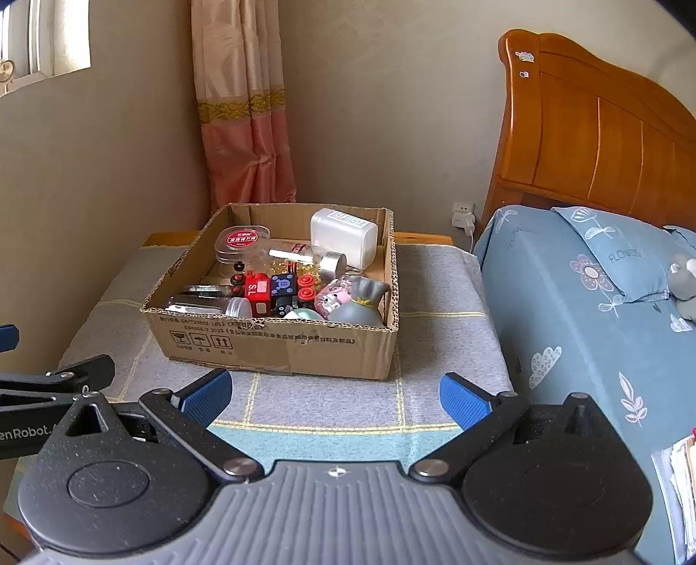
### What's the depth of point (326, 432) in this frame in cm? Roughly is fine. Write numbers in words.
twenty-eight centimetres

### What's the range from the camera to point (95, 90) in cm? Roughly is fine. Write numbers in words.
thirty-five centimetres

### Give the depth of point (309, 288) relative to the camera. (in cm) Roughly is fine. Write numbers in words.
thirty-five centimetres

